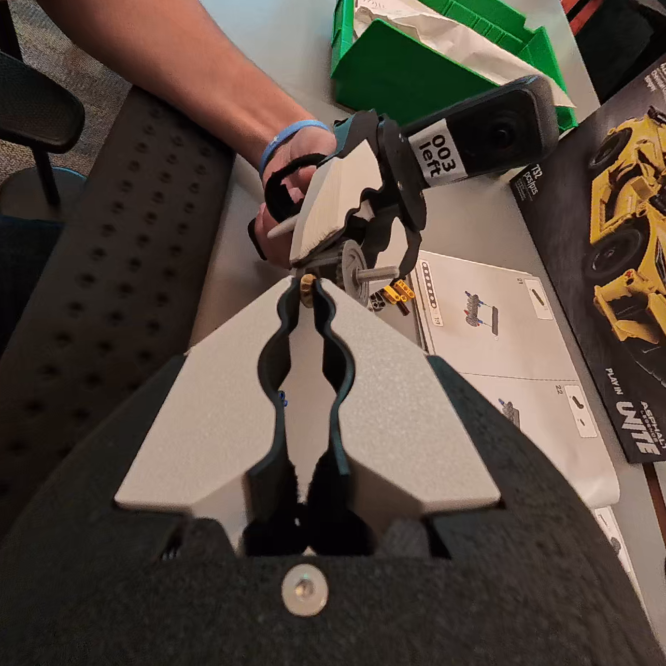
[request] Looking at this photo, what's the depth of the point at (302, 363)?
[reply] 317 millimeters
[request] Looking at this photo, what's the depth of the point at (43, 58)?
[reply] 1083 millimeters
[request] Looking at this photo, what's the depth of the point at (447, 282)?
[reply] 428 millimeters
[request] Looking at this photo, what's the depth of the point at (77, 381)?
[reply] 224 millimeters
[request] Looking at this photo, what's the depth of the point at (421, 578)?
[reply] 52 millimeters
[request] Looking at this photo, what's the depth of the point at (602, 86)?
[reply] 1138 millimeters
